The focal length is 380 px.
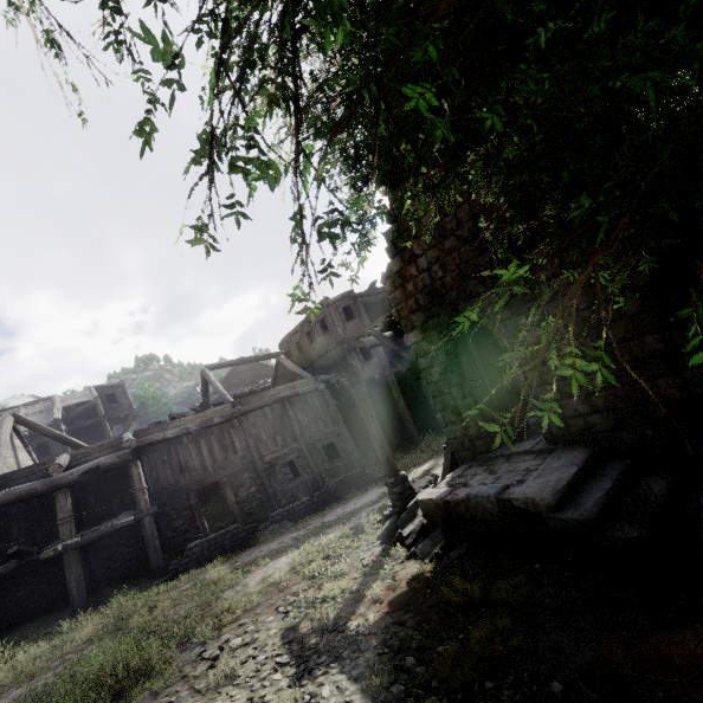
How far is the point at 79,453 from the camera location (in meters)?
15.6

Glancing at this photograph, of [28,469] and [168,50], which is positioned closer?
[168,50]

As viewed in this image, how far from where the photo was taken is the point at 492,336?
13119 mm

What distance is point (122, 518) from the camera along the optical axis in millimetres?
13582

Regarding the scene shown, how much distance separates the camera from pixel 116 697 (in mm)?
6496

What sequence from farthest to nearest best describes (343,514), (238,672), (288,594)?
(343,514) > (288,594) > (238,672)

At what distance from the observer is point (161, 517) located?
16.1 m

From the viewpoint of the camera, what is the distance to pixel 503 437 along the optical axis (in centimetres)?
103

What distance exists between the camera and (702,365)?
6.42 meters

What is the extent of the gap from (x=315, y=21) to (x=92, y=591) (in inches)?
752

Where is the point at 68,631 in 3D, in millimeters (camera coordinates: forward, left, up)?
(10245, 7573, -7499)

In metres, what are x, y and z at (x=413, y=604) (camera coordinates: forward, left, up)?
(6.44, -1.07, -4.31)

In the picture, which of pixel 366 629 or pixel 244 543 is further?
pixel 244 543

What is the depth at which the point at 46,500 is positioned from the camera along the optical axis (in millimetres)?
14655

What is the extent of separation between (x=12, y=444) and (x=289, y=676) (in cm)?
1977

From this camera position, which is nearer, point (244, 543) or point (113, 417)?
point (244, 543)

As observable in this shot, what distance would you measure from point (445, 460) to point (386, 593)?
17.2 ft

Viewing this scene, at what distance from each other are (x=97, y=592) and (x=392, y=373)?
17.3m

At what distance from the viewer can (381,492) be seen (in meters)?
14.6

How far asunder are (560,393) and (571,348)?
8.38 meters

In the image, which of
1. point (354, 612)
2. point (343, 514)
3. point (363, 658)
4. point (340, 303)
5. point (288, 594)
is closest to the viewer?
point (363, 658)

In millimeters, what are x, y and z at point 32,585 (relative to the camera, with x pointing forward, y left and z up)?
(13673, 11360, -8347)

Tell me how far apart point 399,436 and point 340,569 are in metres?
17.3
